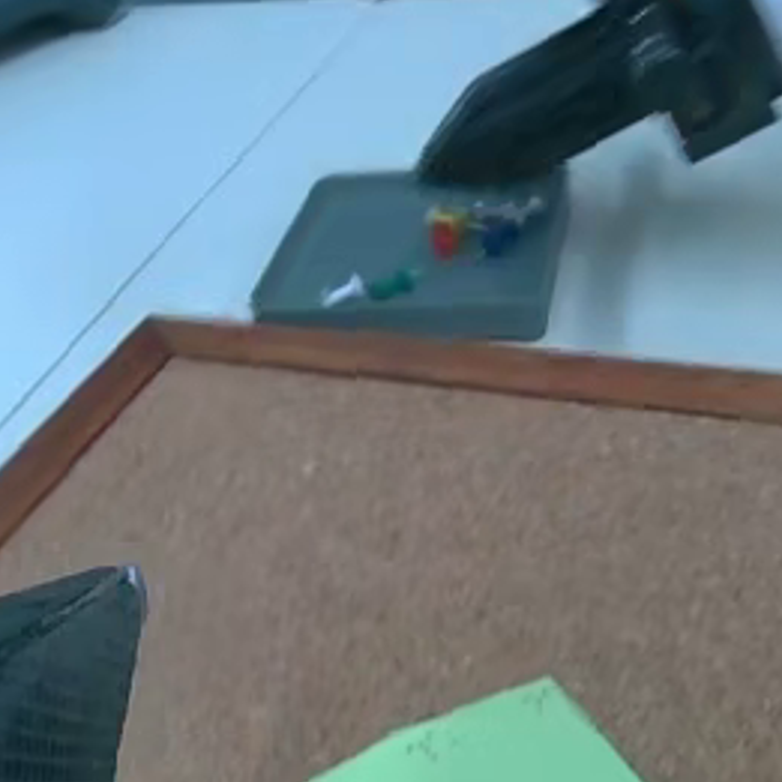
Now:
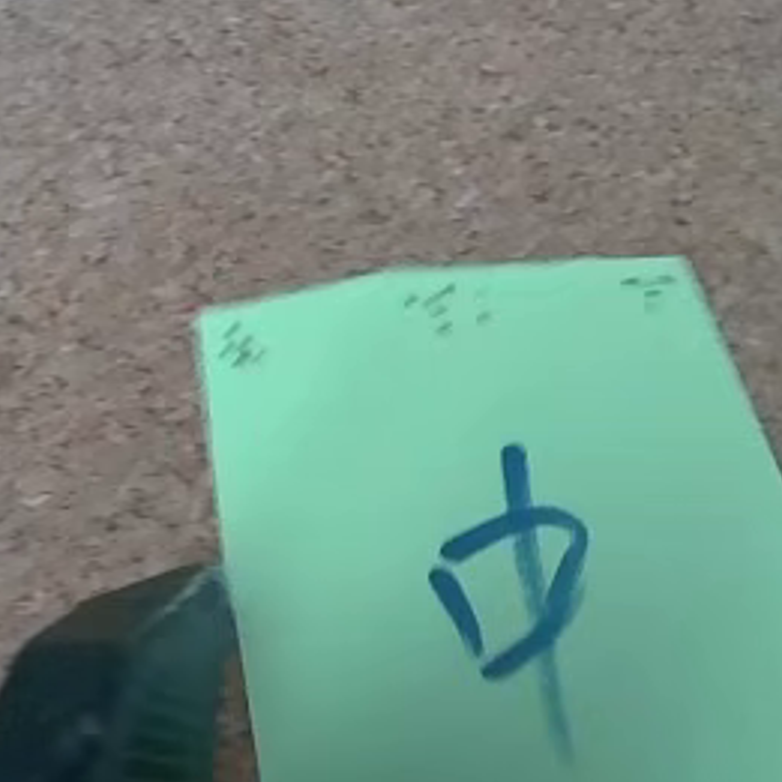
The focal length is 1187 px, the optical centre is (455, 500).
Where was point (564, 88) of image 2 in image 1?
[499, 583]
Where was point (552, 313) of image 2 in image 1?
[535, 712]
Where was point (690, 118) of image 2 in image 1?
[574, 582]
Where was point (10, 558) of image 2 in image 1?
out of view
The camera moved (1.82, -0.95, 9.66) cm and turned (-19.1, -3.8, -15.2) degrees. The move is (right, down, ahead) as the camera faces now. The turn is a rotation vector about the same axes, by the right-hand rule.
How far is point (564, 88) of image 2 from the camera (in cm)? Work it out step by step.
Match in image 1: (499, 583)
Lens distortion: small
Without the rotation = (499, 583) rotated by (19.1, 3.8, 15.2) degrees = (610, 204)
Parallax in y = 204 - 88 = 116 px
Pixels from centre = 204 - 500 = -296 px
Depth = (focal length · move down - pixels from centre · move ahead) / parallax = (1187 · (-0.95) - (-296) · 9.66) / 116 = (-1127.65 - (-2859.36)) / 116 = 1731.71 / 116 = 14.9 cm
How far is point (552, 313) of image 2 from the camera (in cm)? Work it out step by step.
Match in image 1: (535, 712)
Lens distortion: small
Without the rotation = (535, 712) rotated by (19.1, 3.8, 15.2) degrees = (608, 341)
Parallax in x = 608 - 552 = 56 px
Pixels from centre = 608 - 455 = 153 px
Depth = (focal length · move right - pixels from centre · move ahead) / parallax = (1187 · 1.82 - 153 · 9.66) / 56 = (2160.34 - 1477.98) / 56 = 682.36 / 56 = 12.2 cm
